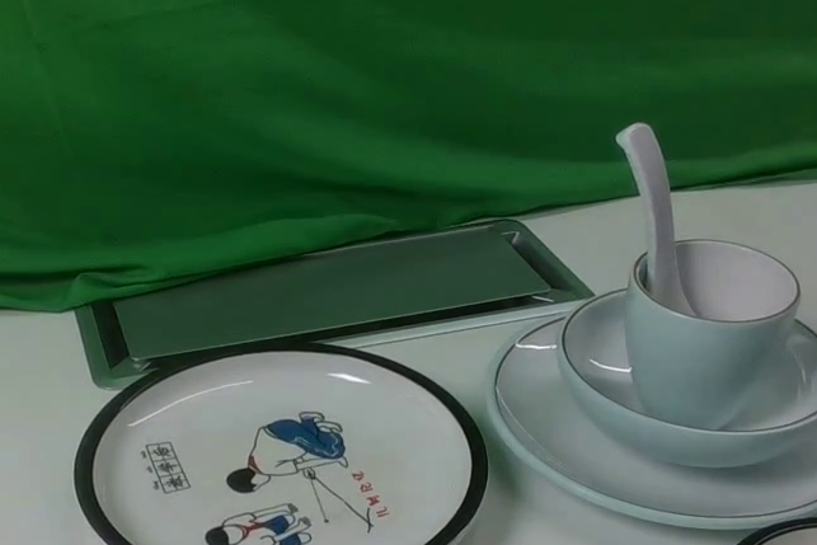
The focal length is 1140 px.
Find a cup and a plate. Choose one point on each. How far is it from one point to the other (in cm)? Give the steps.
Cup: pixel (702, 356), depth ≈ 51.8 cm
Plate: pixel (283, 473), depth ≈ 54.9 cm
Gap in the image plane ≈ 19.7 cm
Depth gap = 54.9 − 51.8 = 3.1 cm
Distance = √(gap in the image plane² + depth gap²) = √(19.7² + 3.1²) = 19.9 cm
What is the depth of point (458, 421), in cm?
55.3
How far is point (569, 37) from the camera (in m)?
0.722
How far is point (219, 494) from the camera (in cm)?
53.6
